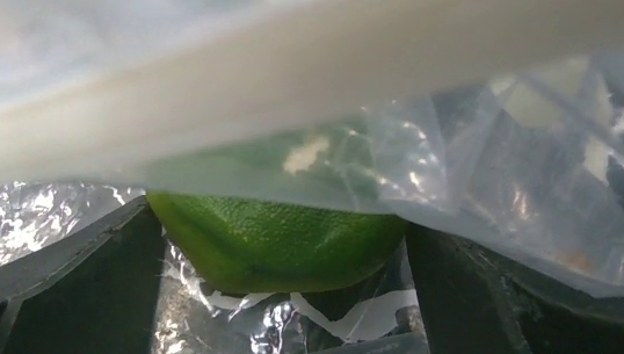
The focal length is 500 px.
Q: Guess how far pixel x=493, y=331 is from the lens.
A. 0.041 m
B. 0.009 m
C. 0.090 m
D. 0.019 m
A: C
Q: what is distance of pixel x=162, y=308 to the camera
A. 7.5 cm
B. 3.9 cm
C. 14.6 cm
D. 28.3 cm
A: C
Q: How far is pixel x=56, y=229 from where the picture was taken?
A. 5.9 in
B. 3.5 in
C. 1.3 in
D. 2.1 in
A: A
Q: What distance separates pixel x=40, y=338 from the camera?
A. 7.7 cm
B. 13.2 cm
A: A
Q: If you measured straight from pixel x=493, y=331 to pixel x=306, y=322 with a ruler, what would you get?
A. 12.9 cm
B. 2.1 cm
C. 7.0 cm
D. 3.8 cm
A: C
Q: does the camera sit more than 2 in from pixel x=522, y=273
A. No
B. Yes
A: B
